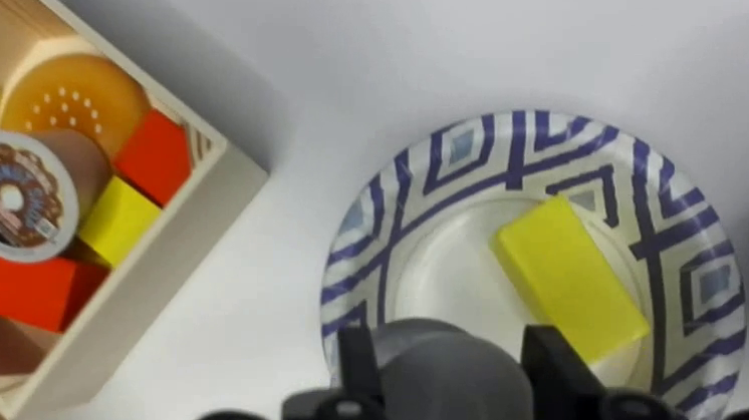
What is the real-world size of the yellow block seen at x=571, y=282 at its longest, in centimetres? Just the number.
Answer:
6
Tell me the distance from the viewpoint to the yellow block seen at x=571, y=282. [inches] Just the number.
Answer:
10
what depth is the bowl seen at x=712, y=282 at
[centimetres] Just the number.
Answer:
26
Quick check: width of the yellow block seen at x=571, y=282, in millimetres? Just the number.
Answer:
31
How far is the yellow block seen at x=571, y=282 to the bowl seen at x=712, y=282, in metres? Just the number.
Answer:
0.05
